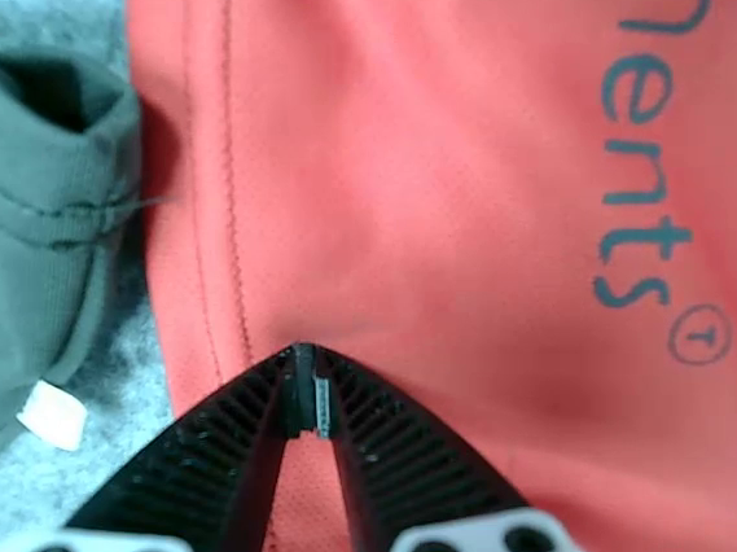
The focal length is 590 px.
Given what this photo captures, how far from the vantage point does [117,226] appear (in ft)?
0.296

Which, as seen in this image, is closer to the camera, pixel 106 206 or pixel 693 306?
pixel 106 206

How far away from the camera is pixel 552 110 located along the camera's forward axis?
106mm

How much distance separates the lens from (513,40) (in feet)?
0.335

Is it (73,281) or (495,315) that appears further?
(495,315)

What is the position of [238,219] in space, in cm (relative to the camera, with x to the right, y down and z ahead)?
(-2.4, -1.0, 10.7)

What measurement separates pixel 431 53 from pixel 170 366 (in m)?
0.077

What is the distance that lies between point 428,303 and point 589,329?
0.032 m

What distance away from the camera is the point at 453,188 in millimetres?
110

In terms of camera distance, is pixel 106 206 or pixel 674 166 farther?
pixel 674 166

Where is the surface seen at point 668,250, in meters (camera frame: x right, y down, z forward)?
(0.057, -0.005, 0.116)

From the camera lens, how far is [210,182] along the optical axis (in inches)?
4.09

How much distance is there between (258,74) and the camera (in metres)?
0.100

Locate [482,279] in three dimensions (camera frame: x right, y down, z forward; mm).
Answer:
(22, 1, 115)

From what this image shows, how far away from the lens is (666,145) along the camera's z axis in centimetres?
11.0

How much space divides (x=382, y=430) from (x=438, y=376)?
25 mm

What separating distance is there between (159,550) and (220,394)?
3.4cm

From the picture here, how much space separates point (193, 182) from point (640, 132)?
0.266 feet

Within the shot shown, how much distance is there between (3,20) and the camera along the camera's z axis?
10.3cm

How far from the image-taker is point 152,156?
0.341 feet
